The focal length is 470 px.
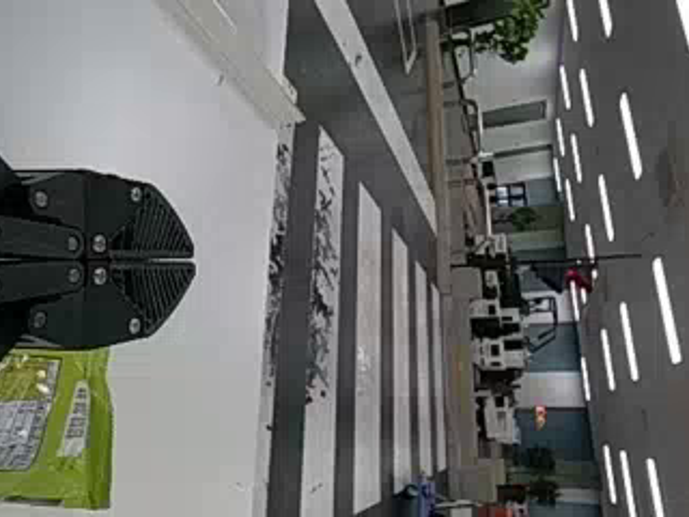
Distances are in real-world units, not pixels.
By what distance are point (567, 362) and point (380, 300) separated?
11.67m

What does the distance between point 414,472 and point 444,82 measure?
6.57 metres

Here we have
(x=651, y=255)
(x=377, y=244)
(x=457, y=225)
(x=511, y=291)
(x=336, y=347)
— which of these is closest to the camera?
(x=336, y=347)

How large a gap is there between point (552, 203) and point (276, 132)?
13.44 metres

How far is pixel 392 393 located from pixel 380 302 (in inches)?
30.47

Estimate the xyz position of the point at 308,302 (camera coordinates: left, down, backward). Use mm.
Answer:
(191, 236, -2507)

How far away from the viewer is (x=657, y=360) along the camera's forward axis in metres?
6.17

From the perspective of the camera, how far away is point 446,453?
6.02 m

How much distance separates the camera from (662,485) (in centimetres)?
651.7

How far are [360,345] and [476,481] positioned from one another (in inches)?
150.83

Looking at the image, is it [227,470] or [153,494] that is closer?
[153,494]

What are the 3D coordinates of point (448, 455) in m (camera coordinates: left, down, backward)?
(-1.351, 2.556, -6.070)

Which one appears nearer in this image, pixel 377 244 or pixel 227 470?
pixel 227 470

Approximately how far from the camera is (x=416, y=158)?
5771mm

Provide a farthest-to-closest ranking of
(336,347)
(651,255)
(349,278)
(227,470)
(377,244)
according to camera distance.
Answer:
(651,255)
(377,244)
(349,278)
(336,347)
(227,470)

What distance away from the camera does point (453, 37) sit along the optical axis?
8.34 metres

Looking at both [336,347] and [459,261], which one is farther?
[459,261]

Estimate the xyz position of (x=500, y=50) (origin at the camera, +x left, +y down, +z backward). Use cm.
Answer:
(-270.6, -361.2, -809.3)

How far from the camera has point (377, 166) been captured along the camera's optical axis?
4065mm

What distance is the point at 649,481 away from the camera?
714.1cm

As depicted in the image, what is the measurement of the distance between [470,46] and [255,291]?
881.4 centimetres

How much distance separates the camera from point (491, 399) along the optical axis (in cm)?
847.6

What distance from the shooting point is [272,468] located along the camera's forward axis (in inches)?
78.39
